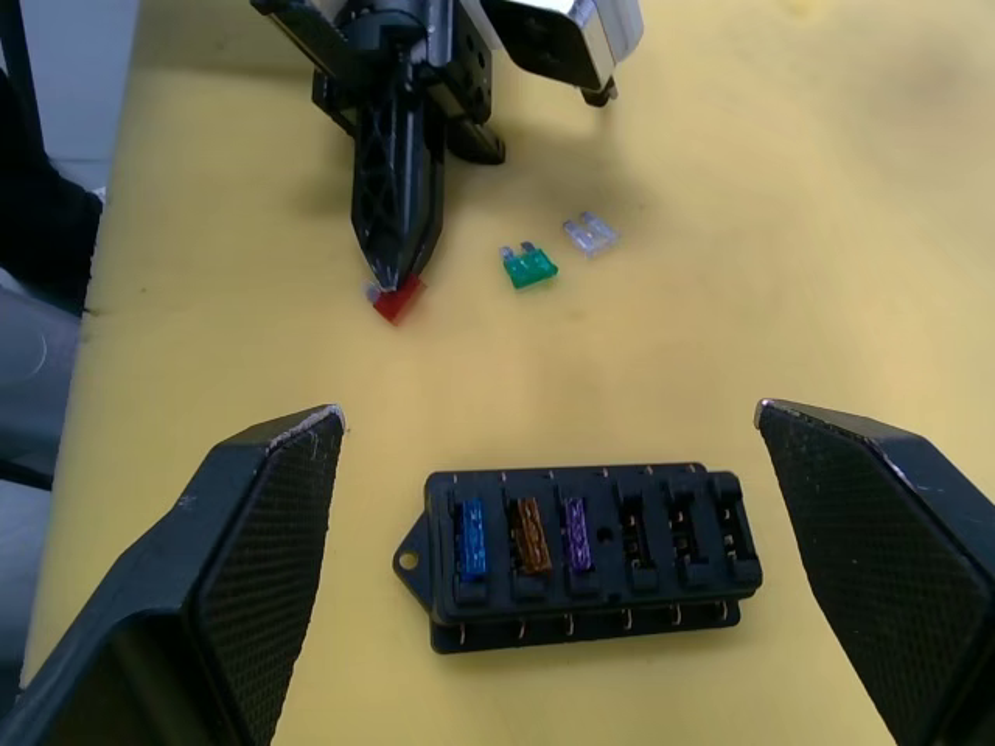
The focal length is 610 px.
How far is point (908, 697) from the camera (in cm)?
6.8
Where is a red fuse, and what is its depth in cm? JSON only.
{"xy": [395, 303], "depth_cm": 21.4}
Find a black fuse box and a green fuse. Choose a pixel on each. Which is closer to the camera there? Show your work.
Black fuse box: pixel (520, 558), depth: about 16.2 cm
Green fuse: pixel (530, 268), depth: about 23.0 cm
Compare the depths: 16.2 < 23.0
Closer to the camera: black fuse box
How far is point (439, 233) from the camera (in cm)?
23.1
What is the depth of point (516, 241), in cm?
24.3
